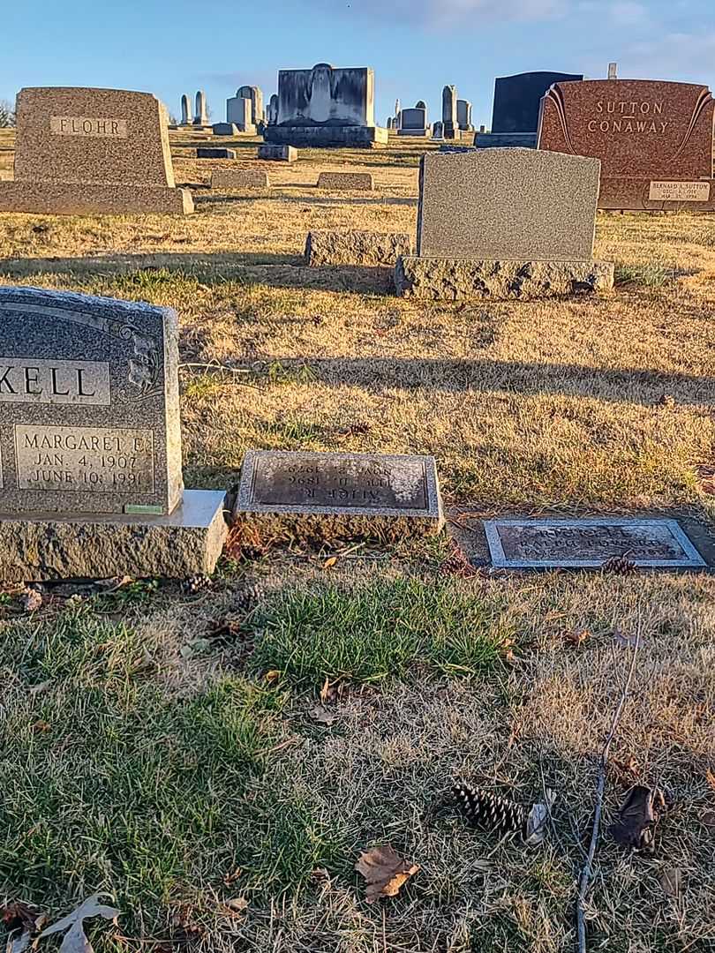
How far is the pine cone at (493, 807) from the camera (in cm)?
222.1
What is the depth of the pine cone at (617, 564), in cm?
366.0
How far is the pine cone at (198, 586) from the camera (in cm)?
347.1
